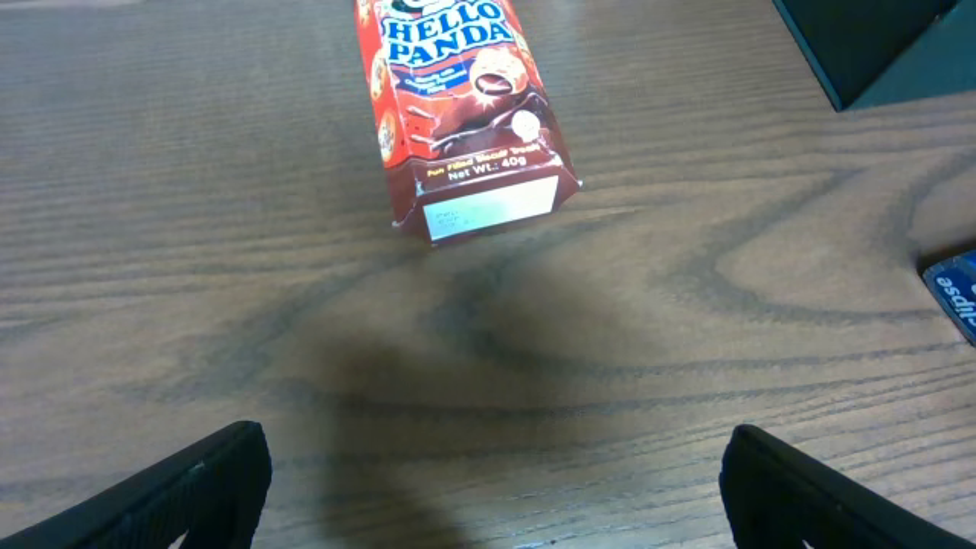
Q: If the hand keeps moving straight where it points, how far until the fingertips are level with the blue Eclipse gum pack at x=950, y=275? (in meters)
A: 0.121 meters.
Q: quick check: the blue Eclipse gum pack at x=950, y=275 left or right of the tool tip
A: Right.
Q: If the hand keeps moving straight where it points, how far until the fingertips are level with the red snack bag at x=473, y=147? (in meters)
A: 0.123 meters.
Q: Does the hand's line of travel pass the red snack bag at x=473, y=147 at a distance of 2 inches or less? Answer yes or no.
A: Yes.
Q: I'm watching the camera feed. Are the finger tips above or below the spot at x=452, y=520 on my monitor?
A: Above.
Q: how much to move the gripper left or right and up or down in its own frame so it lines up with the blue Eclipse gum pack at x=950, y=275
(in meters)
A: Right by 0.201 meters, down by 0.022 meters.
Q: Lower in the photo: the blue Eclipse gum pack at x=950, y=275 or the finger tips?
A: The finger tips.
